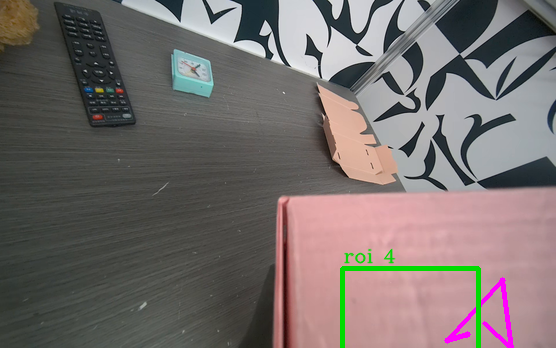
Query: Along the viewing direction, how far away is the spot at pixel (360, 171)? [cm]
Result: 52.4 cm.
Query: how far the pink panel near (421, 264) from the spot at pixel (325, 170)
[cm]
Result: 40.0 cm.
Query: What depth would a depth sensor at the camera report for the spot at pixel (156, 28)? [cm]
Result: 36.0 cm.
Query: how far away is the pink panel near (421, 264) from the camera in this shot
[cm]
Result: 5.2 cm.
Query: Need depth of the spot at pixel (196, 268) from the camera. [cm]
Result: 22.8 cm.
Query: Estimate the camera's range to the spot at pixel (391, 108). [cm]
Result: 72.9 cm.
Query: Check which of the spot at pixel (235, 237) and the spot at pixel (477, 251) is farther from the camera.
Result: The spot at pixel (235, 237).
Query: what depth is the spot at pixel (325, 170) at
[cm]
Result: 44.7 cm.
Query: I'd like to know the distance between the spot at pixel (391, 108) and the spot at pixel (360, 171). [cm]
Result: 35.5 cm.
